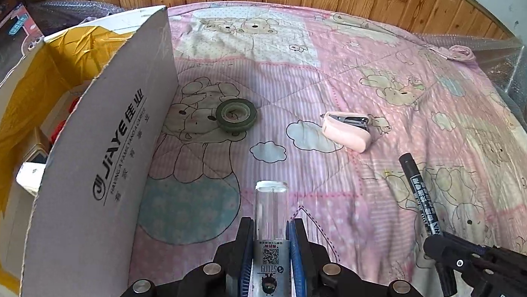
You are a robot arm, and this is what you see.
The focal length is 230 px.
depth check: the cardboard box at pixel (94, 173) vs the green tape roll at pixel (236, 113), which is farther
The green tape roll
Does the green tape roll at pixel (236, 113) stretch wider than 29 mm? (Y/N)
Y
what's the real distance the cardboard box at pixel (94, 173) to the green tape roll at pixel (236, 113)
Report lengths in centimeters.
18.2 cm
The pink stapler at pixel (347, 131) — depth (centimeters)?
24.7 cm
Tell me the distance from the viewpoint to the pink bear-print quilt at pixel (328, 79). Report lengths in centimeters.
32.8 cm
